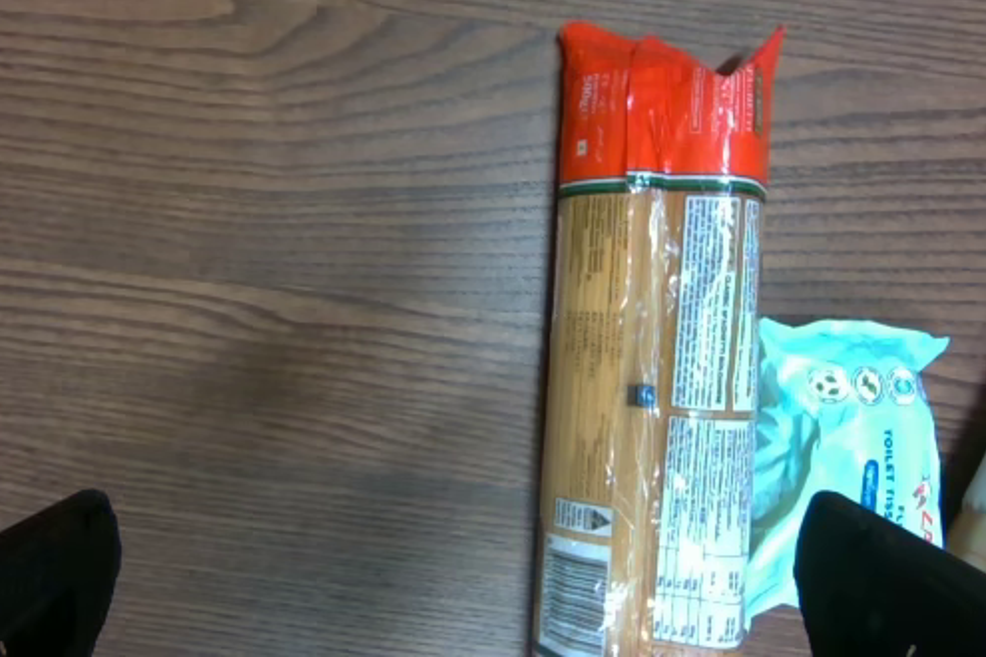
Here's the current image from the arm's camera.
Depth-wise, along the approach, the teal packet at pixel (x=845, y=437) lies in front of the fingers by 12.4cm.
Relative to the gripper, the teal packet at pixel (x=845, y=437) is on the right.
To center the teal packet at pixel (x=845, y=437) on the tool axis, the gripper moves 15.0cm right and 8.0cm down.
